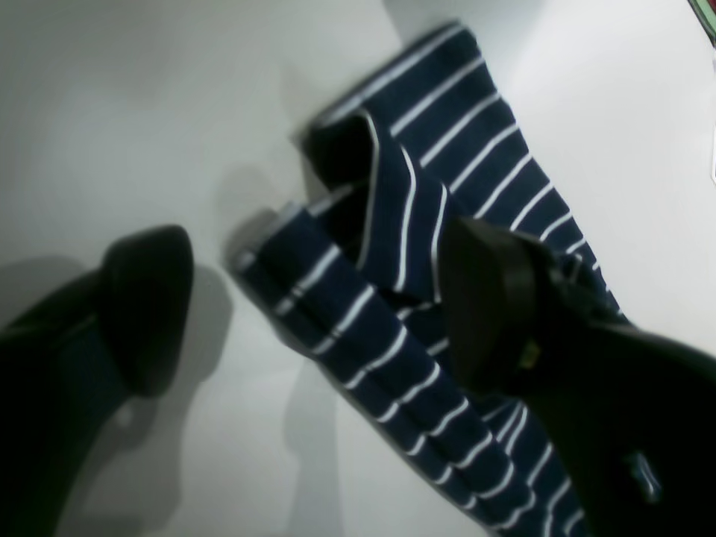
Prompt: Which one is closer to the lens, pixel (233, 106) or pixel (508, 104), in this image? Reply in plain English.
Response: Between pixel (233, 106) and pixel (508, 104), the one closer to the camera is pixel (233, 106).

Prompt: Estimate how far from the lens pixel (96, 204) is. Reply in plain English.
Response: The distance from the camera to pixel (96, 204) is 0.14 metres.

Prompt: which one closer to camera, pixel (416, 36) or pixel (30, 189)? Reply in plain English.
Response: Of pixel (416, 36) and pixel (30, 189), the one in front from the camera's view is pixel (30, 189).

Prompt: How far away does pixel (686, 272) sit from the point where this was shot? Reply in plain English.
Response: The z-distance from the camera to pixel (686, 272) is 0.42 metres.

Prompt: What depth would a depth sensor at the camera report for pixel (284, 29)? Reply in plain English.
Response: Pixel (284, 29) sits 0.20 metres from the camera.

